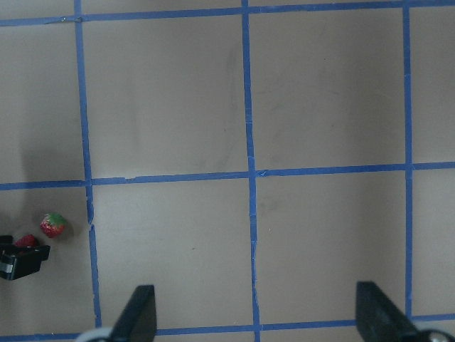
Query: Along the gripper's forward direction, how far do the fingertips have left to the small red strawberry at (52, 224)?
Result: 30.0 cm.
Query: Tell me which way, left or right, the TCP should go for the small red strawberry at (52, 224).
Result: Left.
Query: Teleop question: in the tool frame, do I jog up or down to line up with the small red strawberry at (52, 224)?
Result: Down.
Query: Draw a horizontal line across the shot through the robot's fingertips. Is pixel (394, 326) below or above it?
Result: Below.
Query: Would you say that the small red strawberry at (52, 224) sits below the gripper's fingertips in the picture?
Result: No.
